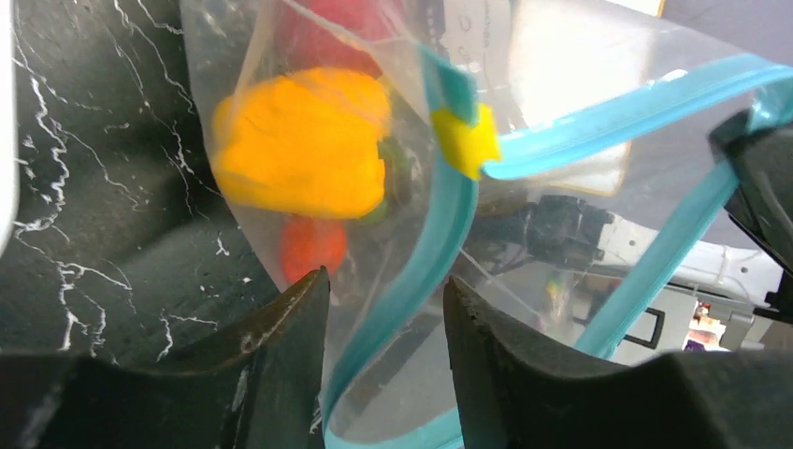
Straight-line range from the fingertips to the yellow pepper @ (300, 154): 2.8 inches.
